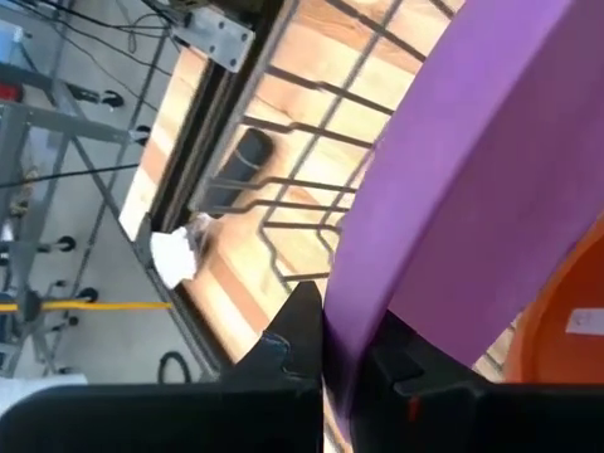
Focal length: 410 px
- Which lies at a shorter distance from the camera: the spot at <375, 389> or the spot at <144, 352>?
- the spot at <375, 389>
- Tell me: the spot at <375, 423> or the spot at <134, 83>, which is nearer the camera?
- the spot at <375, 423>
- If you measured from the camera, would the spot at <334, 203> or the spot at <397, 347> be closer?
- the spot at <397, 347>
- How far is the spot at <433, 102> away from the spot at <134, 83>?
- 2.678 meters
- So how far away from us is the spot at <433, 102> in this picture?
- 0.068 meters
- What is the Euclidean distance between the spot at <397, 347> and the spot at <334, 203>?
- 0.322 meters
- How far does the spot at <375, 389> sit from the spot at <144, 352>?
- 2.359 meters
